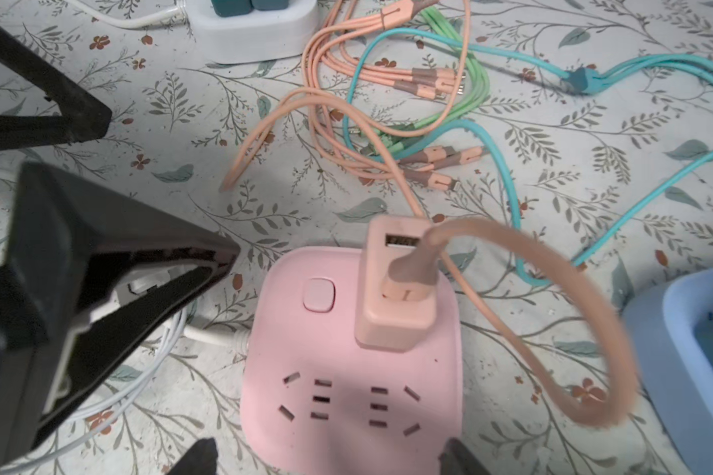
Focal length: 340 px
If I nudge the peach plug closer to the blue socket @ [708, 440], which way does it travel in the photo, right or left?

right

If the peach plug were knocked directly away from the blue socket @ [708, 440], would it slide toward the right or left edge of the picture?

left

